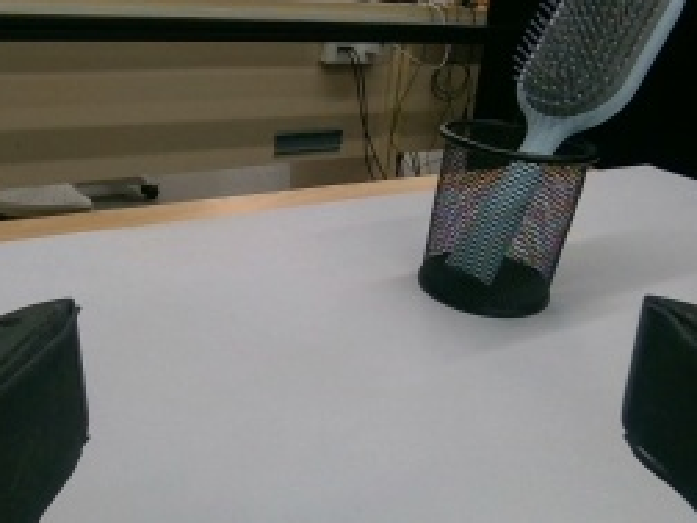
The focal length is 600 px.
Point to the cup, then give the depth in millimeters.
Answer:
[504, 217], 345 millimeters

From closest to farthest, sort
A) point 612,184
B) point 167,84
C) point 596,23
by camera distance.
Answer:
point 596,23 < point 612,184 < point 167,84

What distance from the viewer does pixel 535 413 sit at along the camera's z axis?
0.930ft

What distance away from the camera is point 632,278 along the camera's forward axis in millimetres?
436

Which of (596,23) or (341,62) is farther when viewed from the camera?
(341,62)

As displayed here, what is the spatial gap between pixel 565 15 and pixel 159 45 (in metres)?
1.178

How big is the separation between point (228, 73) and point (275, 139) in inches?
8.80

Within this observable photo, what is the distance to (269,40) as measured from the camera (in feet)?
3.813

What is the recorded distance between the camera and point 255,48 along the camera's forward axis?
1.474m

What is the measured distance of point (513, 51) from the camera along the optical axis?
4.856 ft

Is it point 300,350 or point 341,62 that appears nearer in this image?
point 300,350

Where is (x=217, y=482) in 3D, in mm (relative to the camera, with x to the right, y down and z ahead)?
(-50, 84, 221)

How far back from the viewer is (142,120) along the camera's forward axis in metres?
1.406

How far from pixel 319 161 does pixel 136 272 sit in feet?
4.531

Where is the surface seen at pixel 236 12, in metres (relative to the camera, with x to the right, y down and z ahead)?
(-0.257, -0.563, 1.364)

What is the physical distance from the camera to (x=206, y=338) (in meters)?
0.311

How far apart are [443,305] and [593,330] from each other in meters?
0.085

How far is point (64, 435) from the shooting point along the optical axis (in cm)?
8.0
